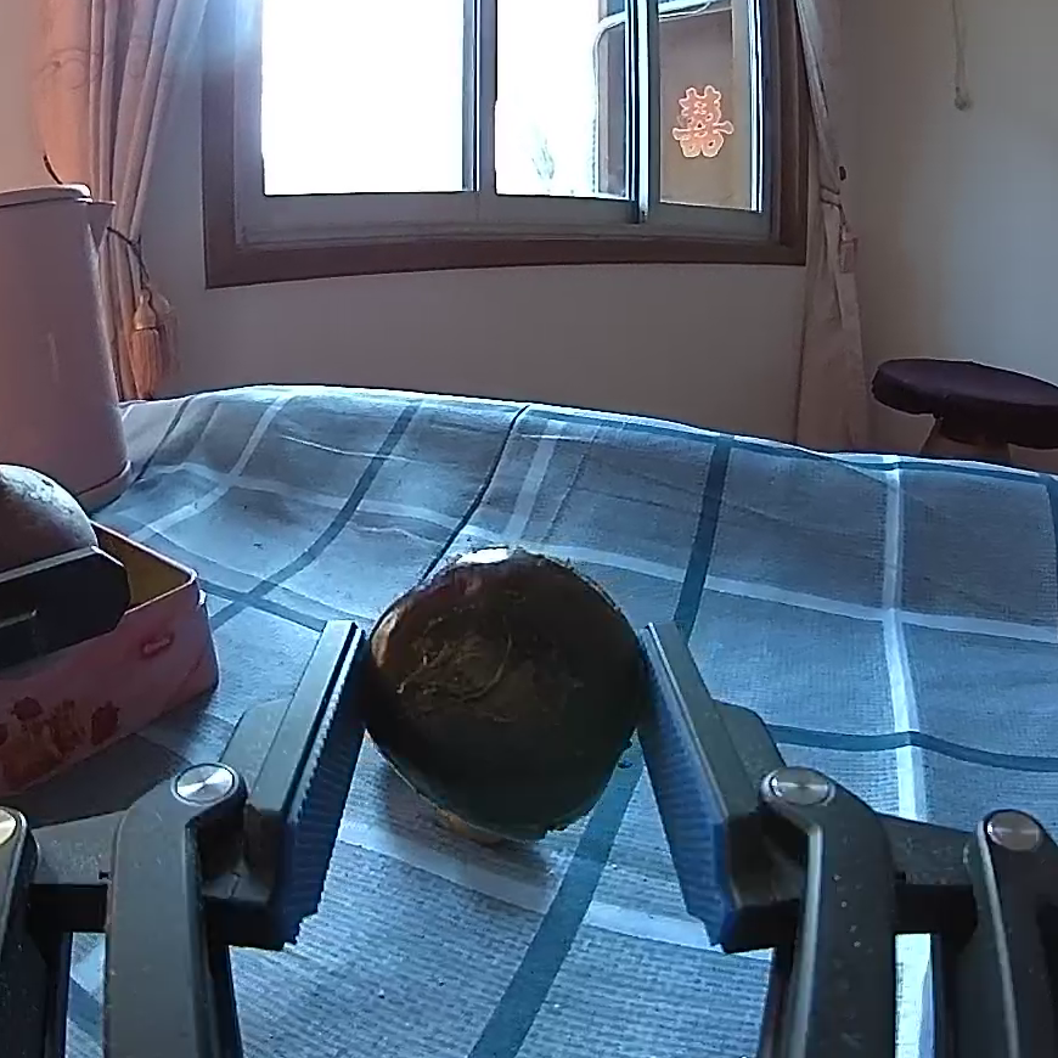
> A person stands across from the camera looking straight at it. To that person, is the dark brown round fruit at (510, 676) on the left or right side of the pink kettle?
left
> Reading the photo row by row from the bottom, which of the dark brown round fruit at (510, 676) or the pink kettle would you reach first?
the dark brown round fruit
> If the dark brown round fruit at (510, 676) and the pink kettle were swept leftward together in the camera's view, which of the dark brown round fruit at (510, 676) or the pink kettle would be at the back, liable to be bumped from behind?
the dark brown round fruit
> Suppose we store range-from-camera for the pink kettle and the dark brown round fruit at (510, 676). Which gets the minimum of the two ranges, the dark brown round fruit at (510, 676) or the pink kettle?
the dark brown round fruit
> Would a student be correct in claiming the camera is closer to the pink kettle than to the dark brown round fruit at (510, 676)?
no
